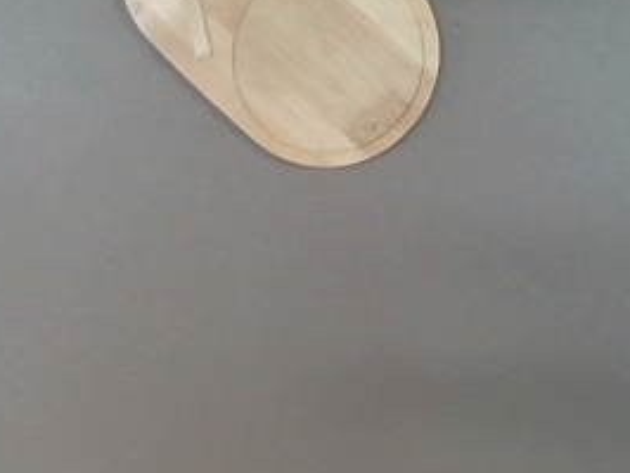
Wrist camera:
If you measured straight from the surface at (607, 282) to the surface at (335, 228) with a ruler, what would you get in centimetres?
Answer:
18.3 centimeters
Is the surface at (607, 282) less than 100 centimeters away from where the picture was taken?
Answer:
yes
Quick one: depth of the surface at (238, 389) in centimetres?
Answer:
61.4 centimeters
